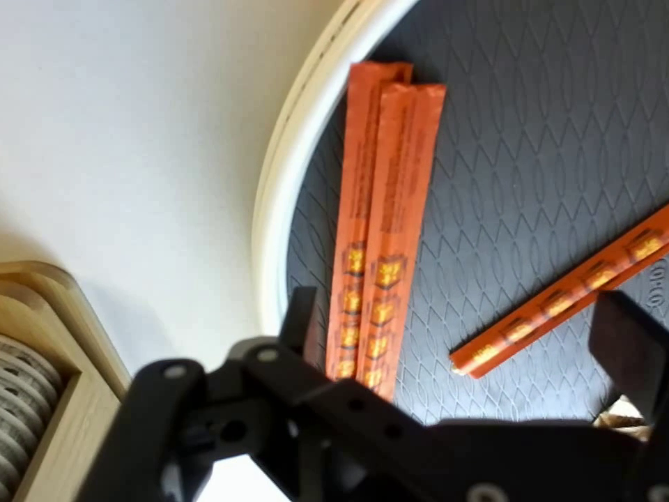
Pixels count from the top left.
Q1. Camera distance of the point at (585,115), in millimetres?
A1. 224 mm

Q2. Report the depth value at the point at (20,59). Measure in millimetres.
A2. 225 mm

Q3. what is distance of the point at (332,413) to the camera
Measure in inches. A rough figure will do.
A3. 3 in

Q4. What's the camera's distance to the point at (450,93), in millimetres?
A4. 216 mm

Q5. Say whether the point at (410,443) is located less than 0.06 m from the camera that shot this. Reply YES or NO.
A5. NO

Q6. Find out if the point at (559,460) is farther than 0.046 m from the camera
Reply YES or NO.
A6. YES

